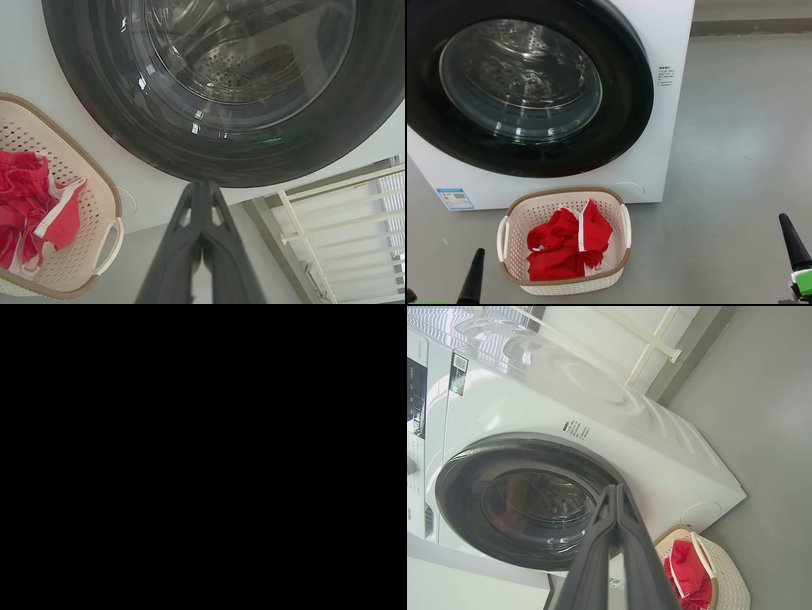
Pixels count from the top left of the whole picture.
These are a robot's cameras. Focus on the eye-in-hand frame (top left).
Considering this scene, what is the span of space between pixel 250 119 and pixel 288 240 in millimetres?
1600

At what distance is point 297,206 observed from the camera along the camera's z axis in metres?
1.727

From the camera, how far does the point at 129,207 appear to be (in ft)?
1.894

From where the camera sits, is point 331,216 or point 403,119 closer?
point 403,119

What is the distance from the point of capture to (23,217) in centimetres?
42.8

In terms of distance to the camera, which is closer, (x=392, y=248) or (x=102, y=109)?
(x=102, y=109)

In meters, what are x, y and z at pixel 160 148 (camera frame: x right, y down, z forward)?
(-0.070, -0.006, 0.458)

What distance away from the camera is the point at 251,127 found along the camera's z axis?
0.476 m

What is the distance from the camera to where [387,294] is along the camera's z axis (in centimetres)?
203.4

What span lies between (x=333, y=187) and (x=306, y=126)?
4.486 ft

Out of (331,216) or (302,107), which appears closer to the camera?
(302,107)

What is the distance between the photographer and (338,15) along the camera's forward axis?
0.361 m

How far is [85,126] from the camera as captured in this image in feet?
1.652

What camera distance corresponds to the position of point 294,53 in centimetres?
41.2

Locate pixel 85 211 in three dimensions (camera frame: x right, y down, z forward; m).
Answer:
(-0.236, 0.120, 0.550)

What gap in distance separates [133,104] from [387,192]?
1.706 metres

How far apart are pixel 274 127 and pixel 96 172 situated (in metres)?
0.339

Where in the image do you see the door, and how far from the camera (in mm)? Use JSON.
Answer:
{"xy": [384, 58], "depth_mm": 352}
